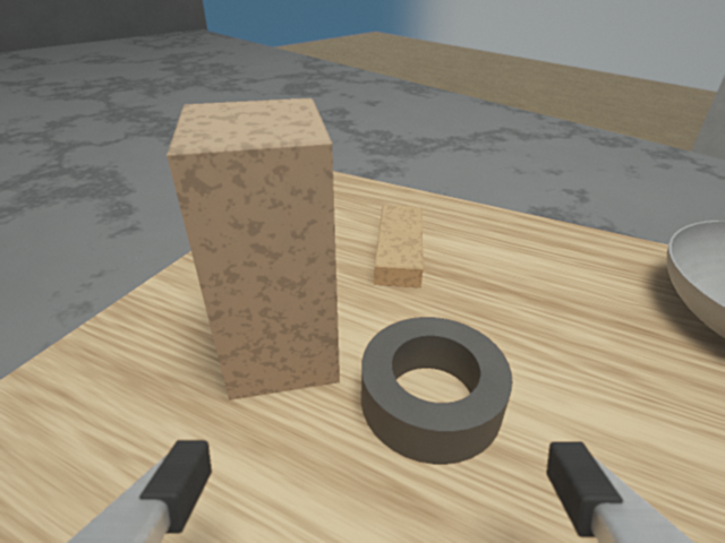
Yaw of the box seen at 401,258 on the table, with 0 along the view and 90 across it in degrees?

5°

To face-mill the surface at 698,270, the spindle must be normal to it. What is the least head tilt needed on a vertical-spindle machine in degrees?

39°

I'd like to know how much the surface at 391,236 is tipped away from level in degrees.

0°

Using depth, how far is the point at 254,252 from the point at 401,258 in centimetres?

10.6 cm

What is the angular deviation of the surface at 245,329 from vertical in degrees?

0°

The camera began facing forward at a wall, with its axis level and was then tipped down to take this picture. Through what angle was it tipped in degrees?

36°

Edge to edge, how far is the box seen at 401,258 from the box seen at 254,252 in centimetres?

3.2 cm

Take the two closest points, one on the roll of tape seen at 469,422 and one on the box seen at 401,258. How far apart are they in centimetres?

4.3 cm

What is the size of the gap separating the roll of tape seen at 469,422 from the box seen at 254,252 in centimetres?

0.9 cm

